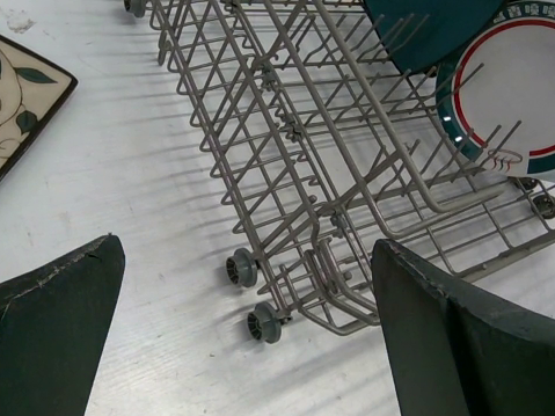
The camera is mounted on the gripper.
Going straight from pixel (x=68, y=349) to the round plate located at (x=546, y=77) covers 57.2 centimeters.
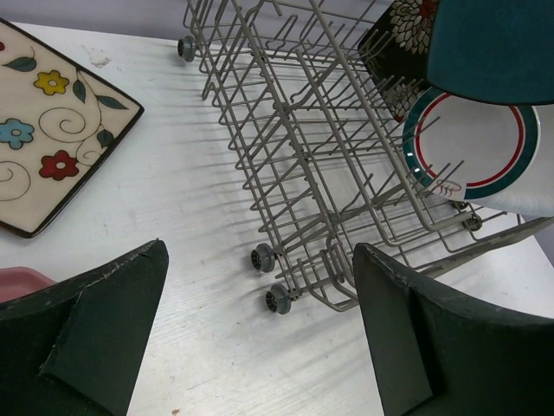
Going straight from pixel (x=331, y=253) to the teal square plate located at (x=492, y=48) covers 35.0 centimeters.
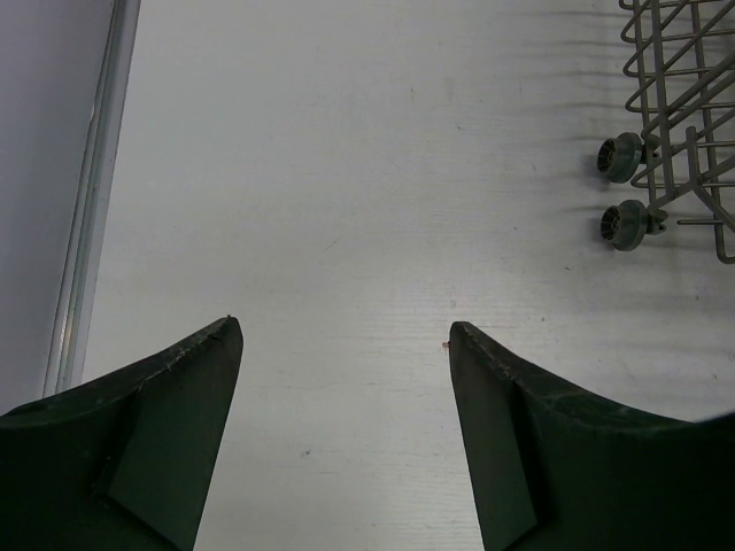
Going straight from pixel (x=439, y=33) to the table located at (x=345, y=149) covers 13.2 centimeters.
